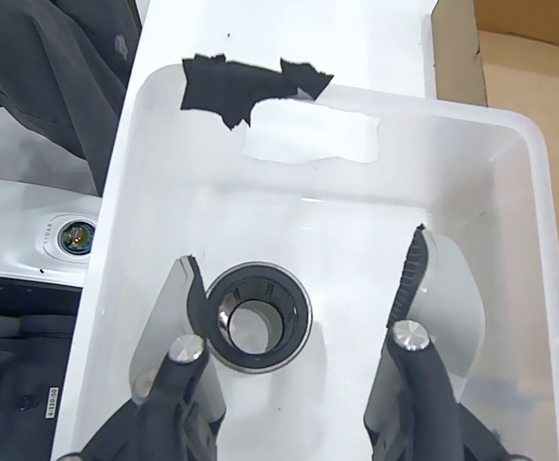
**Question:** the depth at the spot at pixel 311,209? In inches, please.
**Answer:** 10.2

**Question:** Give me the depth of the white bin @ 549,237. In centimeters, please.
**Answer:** 15.6

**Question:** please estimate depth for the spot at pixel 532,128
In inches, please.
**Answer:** 6.8

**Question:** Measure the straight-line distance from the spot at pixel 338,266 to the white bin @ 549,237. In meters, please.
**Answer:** 0.128

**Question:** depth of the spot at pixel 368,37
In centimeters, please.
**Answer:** 31.6

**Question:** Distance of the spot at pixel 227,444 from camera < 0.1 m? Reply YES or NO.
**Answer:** NO

